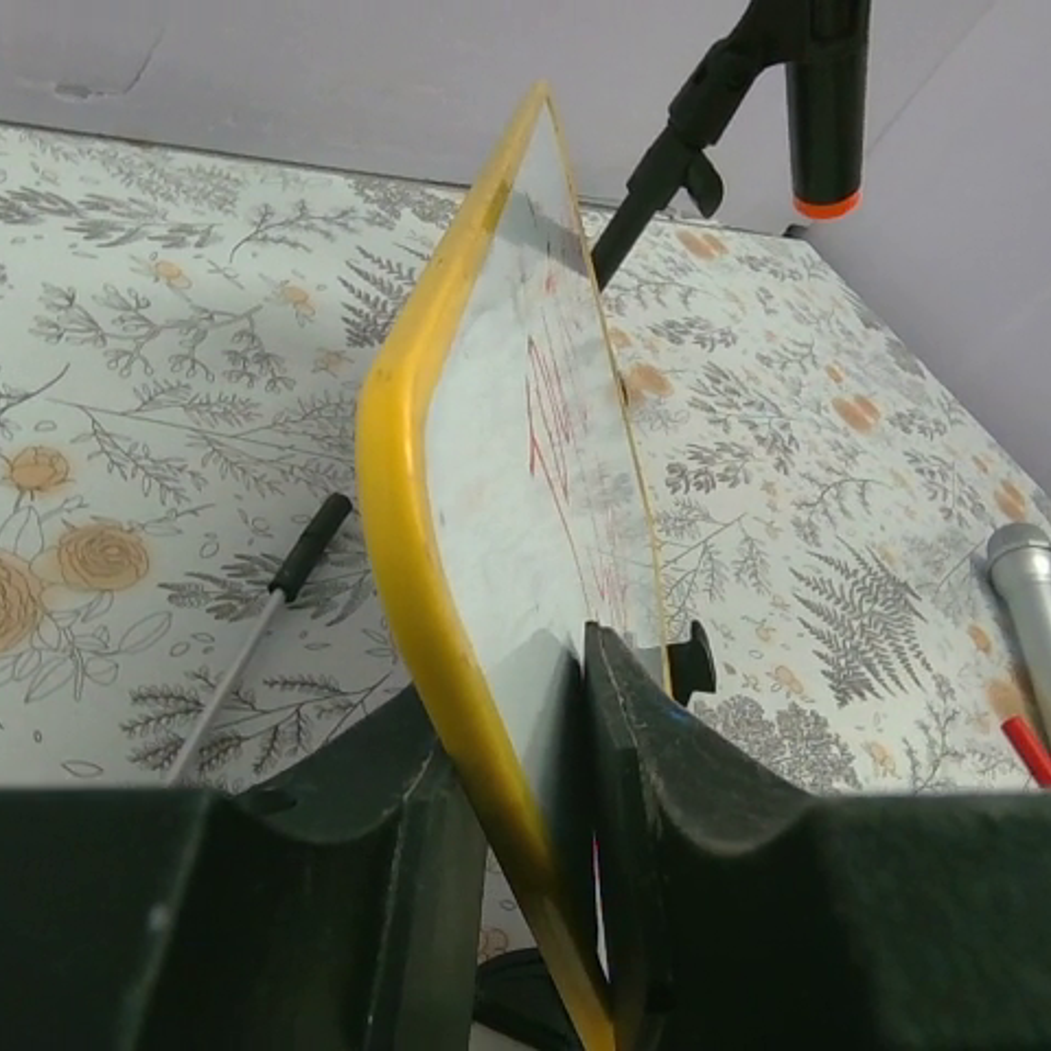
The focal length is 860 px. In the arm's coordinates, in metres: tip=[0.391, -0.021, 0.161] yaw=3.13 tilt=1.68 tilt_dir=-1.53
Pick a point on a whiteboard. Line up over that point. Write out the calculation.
Whiteboard: pixel (504, 502)
Going straight down, the gripper lands at: (540, 637)
Error right in the image ≈ -0.022 m
Error up in the image ≈ -0.009 m (measured in the arm's xy plane; from this camera angle, the point appears above the landing spot)
Image right, in the arm's axes = (cos(yaw), sin(yaw)) = (cos(3.13), sin(3.13)) = (-1.000, 0.012)
Image up, in the arm's axes = (-sin(yaw), cos(yaw)) = (-0.012, -1.000)
Move = error right × image right + error up × image up = -0.022 × (-1.000, 0.012) + (-0.009) × (-0.012, -1.000) = (0.022, 0.009) m
New position = tip + move = (0.391, -0.021) + (0.022, 0.009) = (0.413, -0.012) m
Length of the move = √(0.022² + 0.009²) = 0.024 m
Lined up already (within 0.02 m)? 0.024 ≥ 0.02, so no
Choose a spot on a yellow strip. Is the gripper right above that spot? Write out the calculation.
Yellow strip: pixel (393, 469)
Going straight down, the gripper lands at: (540, 637)
Error right in the image ≈ -0.042 m
Error up in the image ≈ -0.032 m (measured in the arm's xy plane; from this camera angle, the point appears above the landing spot)
Image right, in the arm's axes = (cos(yaw), sin(yaw)) = (cos(3.13), sin(3.13)) = (-1.000, 0.012)
Image up, in the arm's axes = (-sin(yaw), cos(yaw)) = (-0.012, -1.000)
Move = error right × image right + error up × image up = -0.042 × (-1.000, 0.012) + (-0.032) × (-0.012, -1.000) = (0.042, 0.031) m
New position = tip + move = (0.391, -0.021) + (0.042, 0.031) = (0.433, 0.010) m
Length of the move = √(0.042² + 0.031²) = 0.052 m
Lined up (within 0.02 m)? 0.052 ≥ 0.02, so no
